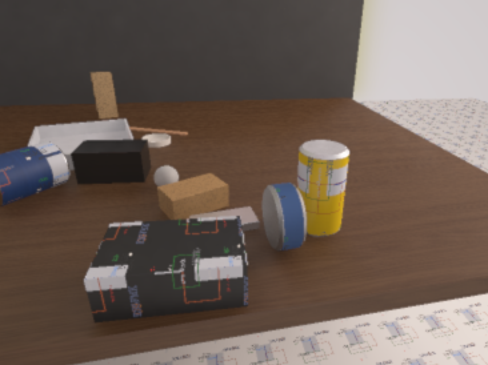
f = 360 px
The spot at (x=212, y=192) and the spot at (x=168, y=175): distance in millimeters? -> 102
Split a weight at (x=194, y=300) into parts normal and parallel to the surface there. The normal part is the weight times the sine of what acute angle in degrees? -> 0
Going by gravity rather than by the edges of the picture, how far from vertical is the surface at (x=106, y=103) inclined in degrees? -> 0
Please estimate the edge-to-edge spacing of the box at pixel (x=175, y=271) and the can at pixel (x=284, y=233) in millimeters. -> 39
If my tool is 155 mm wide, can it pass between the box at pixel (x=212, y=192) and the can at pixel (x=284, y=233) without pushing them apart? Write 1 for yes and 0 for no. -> 0
